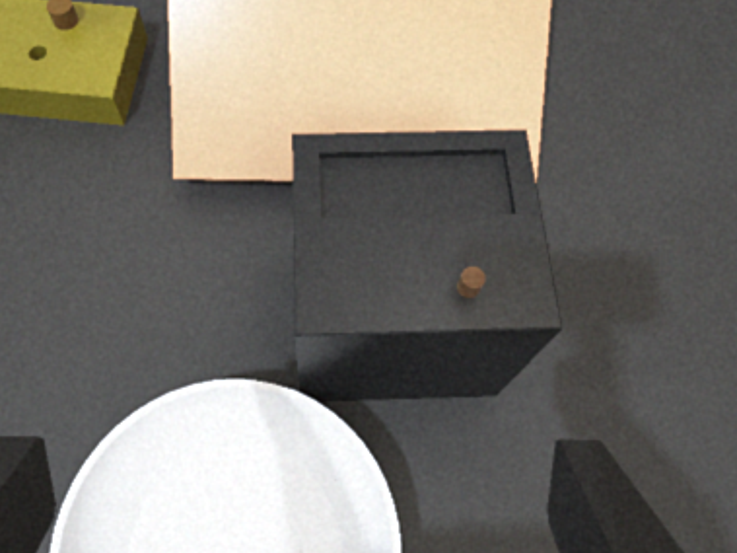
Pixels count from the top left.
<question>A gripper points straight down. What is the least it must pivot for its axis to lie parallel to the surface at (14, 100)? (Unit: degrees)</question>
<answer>0 deg</answer>
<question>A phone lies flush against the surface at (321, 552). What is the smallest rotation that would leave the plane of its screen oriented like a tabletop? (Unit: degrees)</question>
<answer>0 deg</answer>
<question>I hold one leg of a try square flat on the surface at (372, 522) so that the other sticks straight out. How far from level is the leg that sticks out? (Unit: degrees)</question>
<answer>28 deg</answer>
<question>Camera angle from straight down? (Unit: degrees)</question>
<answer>23 deg</answer>
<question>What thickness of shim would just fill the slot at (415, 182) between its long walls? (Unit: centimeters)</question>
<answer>2 cm</answer>
